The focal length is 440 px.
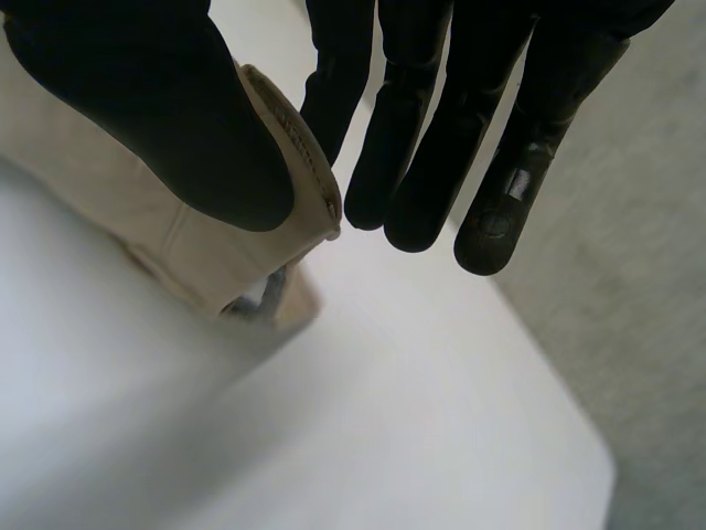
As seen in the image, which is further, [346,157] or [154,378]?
[346,157]

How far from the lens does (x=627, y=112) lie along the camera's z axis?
620 millimetres

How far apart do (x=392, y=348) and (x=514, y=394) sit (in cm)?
23.8

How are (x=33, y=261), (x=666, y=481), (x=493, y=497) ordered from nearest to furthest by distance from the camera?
(x=33, y=261), (x=493, y=497), (x=666, y=481)

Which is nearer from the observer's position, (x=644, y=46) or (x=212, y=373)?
(x=212, y=373)

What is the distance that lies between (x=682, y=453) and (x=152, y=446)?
0.752 meters

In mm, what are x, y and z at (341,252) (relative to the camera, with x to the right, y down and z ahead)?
(-10, -12, 565)

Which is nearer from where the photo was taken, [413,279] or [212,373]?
[212,373]

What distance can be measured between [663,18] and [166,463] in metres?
0.777

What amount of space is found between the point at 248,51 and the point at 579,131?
56.2cm

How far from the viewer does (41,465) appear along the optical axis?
0.916ft

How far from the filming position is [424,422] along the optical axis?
507 millimetres

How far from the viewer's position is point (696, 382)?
630mm

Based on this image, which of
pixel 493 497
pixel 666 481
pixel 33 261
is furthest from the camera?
pixel 666 481

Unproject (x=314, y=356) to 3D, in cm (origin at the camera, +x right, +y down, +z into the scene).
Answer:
(-3.6, 9.9, 45.7)

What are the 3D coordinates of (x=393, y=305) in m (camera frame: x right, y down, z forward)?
(0.058, 0.058, 0.576)

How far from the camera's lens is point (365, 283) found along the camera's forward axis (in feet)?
1.849

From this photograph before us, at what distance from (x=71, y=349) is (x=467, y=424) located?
44.6 centimetres

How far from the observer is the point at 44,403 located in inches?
11.59

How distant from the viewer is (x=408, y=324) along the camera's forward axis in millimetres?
577

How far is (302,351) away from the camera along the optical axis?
17.73 inches

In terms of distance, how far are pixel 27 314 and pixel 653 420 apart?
82.3cm

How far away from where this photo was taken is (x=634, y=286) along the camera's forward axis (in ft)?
2.147
